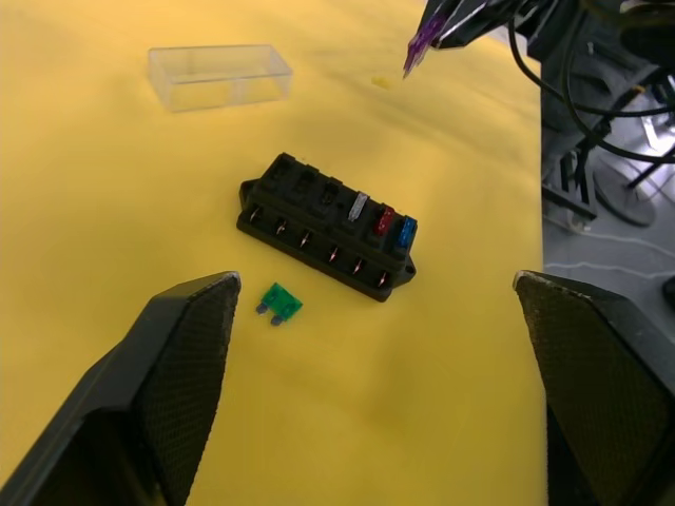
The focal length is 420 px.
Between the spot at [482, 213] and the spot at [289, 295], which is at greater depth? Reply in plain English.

Farther: the spot at [482, 213]

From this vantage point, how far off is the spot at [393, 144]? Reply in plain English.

Depth: 0.322 meters.

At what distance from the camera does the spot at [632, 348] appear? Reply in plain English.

It's about 0.063 meters away.

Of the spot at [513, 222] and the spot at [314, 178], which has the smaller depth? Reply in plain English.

The spot at [314, 178] sits closer.

